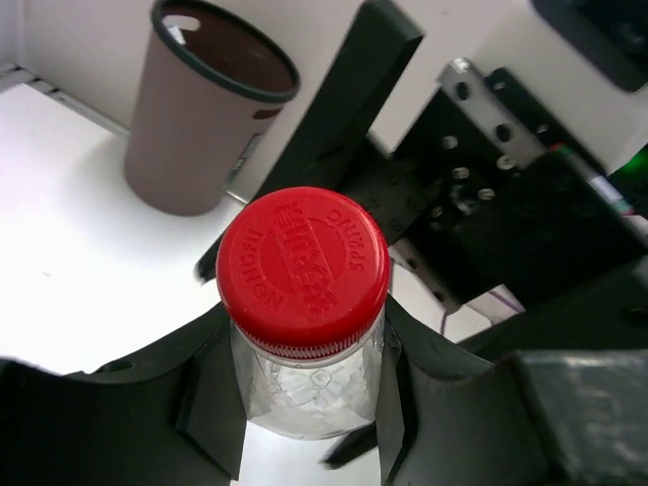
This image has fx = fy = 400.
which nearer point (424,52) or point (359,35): point (359,35)
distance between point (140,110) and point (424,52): 396 millimeters
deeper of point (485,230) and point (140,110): point (140,110)
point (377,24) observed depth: 129 millimeters
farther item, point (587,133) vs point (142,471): point (587,133)
